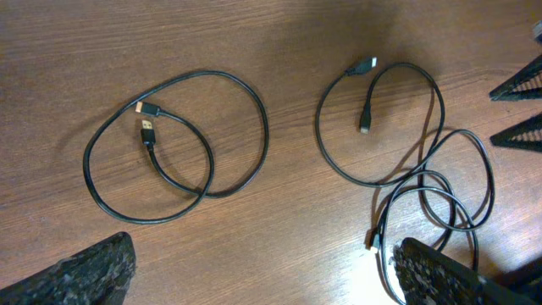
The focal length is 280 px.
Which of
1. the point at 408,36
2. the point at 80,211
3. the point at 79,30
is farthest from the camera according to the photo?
the point at 408,36

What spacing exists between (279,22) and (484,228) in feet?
1.491

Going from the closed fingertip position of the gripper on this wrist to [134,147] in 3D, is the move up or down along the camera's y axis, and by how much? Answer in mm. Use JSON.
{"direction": "up", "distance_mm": 40}

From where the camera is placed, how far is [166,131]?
1.156 feet

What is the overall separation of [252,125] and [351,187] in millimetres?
166

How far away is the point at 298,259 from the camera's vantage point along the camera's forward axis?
362 millimetres

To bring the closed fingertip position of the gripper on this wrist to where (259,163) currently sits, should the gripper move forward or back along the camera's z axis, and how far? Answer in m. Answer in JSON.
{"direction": "forward", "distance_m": 0.275}

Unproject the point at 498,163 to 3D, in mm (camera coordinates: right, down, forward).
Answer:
(381, 18, 458)

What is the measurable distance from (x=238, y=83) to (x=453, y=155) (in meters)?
0.359

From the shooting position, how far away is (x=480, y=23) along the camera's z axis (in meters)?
0.501

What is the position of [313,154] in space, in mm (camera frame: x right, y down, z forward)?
(60, 2, 390)

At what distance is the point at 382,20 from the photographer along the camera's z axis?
45.4 cm

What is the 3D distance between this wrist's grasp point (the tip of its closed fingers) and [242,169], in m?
0.273

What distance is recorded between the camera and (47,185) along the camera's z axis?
0.314 meters

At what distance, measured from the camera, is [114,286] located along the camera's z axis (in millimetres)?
83

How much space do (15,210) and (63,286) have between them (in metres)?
0.341

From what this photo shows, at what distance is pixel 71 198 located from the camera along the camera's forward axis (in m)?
0.317

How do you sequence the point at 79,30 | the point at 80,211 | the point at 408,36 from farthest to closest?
the point at 408,36, the point at 79,30, the point at 80,211

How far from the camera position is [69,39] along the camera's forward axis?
34.5cm

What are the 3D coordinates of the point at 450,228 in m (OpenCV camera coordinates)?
(0.270, 0.114, 0.413)

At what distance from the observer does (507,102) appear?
484 millimetres

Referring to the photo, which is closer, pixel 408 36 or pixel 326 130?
pixel 326 130

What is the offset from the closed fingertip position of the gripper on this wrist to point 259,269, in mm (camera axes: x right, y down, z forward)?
(-14, 115, 255)

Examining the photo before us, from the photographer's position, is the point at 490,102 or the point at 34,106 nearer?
the point at 34,106

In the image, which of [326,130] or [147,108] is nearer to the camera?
[147,108]

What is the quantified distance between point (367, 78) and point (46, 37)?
1.447 feet

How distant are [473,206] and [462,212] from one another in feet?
0.083
